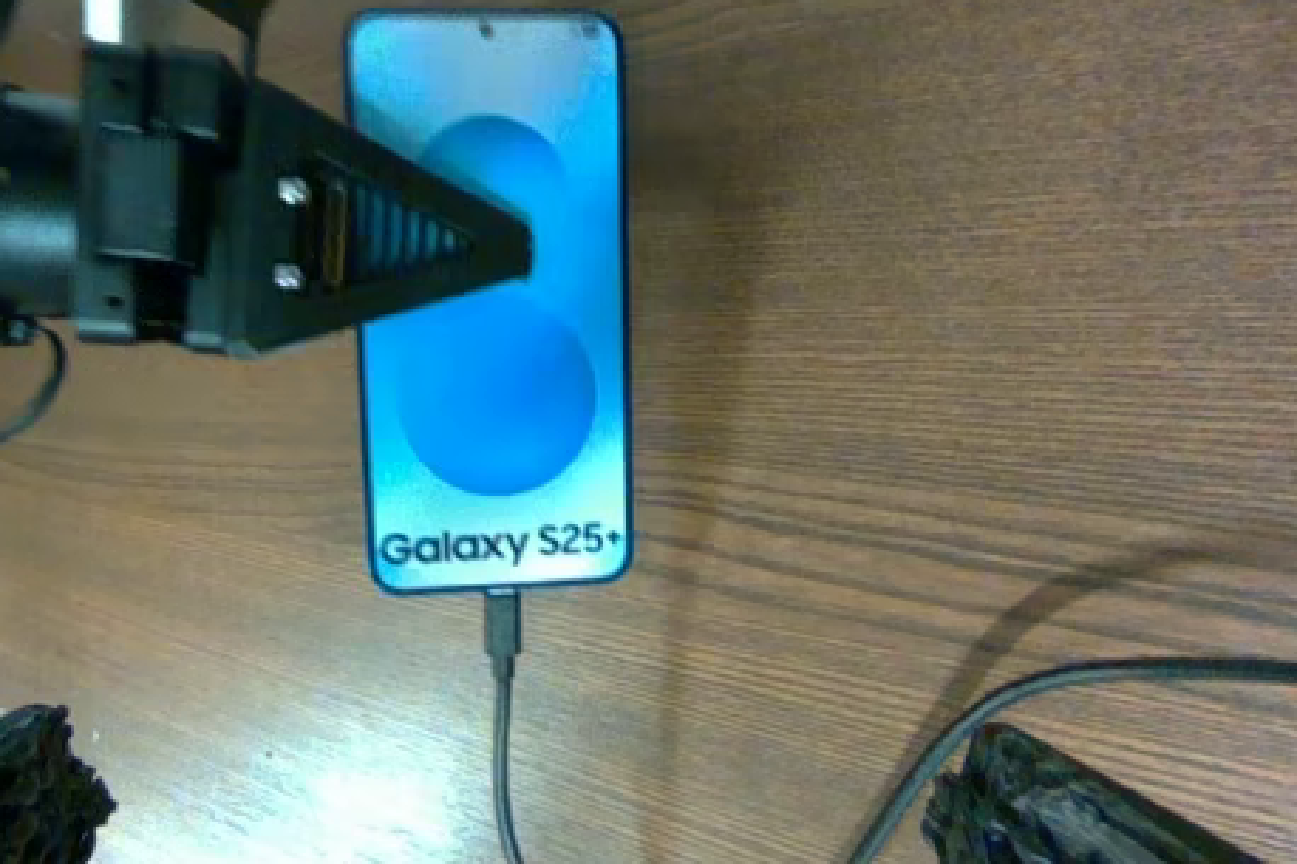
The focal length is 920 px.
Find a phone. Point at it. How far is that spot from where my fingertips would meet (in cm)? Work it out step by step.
Where the fingertips would meet: pixel (522, 762), depth ≈ 9.5 cm
Phone: pixel (485, 89), depth ≈ 23.9 cm
Forward = object depth − fingertip depth = 23.9 − 9.5 = 14.4 cm
Right of the fingertips ≈ -1.0 cm
Down from the fingertips ≈ -12.2 cm
Straight-line distance = √(forward² + right² + down²) = √(14.4² + (-1.0)² + (-12.2)²) = 18.9 cm
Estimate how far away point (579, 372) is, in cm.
25.5
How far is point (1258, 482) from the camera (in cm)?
19.5
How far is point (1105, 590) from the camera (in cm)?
21.1
